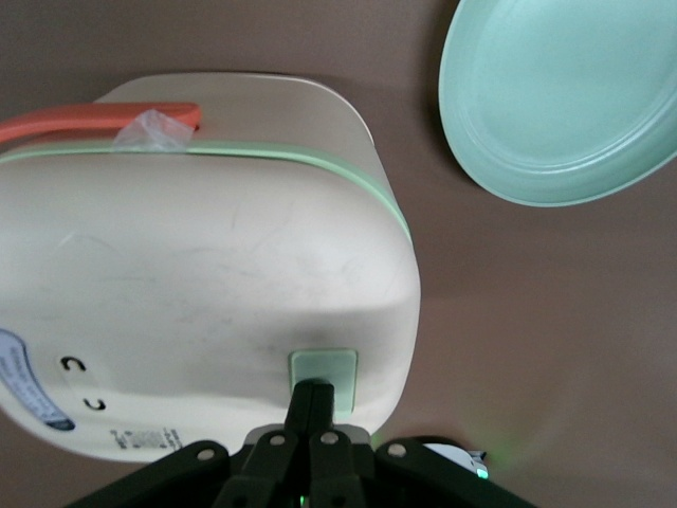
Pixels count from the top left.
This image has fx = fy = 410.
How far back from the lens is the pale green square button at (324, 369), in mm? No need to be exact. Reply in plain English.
About 153 mm from the camera.
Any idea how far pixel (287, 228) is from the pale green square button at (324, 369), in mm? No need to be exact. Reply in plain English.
Looks like 58 mm.
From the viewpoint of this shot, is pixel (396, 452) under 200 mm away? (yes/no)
yes
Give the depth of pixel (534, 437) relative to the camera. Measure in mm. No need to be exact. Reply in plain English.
Its depth is about 562 mm.
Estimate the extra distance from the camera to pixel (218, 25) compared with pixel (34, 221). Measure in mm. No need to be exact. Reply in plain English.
Around 127 mm, I think.
